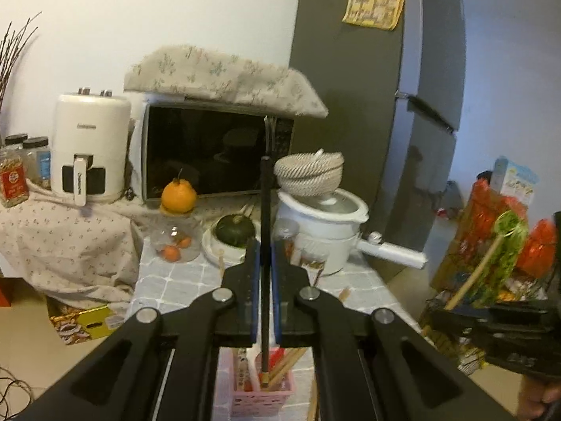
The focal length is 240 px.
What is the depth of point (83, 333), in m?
0.469
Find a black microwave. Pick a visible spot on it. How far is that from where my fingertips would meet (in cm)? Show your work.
Where the fingertips would meet: pixel (264, 249), depth ≈ 13.1 cm
Black microwave: pixel (217, 144), depth ≈ 62.9 cm
Forward = object depth − fingertip depth = 62.9 − 13.1 = 49.8 cm
Right of the fingertips ≈ -12.6 cm
Down from the fingertips ≈ -14.4 cm
Straight-line distance = √(forward² + right² + down²) = √(49.8² + (-12.6)² + (-14.4)²) = 53.3 cm
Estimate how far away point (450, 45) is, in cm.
69.0
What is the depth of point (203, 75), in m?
0.528
